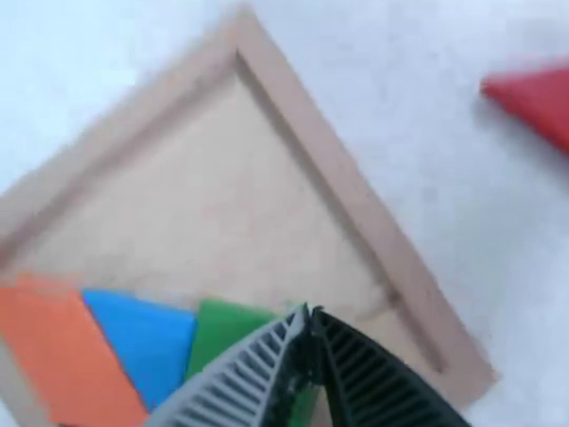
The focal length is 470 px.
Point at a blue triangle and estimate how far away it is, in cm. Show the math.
Location: (149, 334)
Edges: (114, 352), (184, 311)
Apparent size = sqrt((184 - 114)^2 + (352 - 311)^2) = 81 px
Physical size: about 2.3 cm
Depth = focal length * physical size / apparent size = 470 * 2.3 / 81 = 13.3 cm
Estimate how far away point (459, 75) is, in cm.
13.6
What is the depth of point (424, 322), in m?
0.14
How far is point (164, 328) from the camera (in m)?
0.13
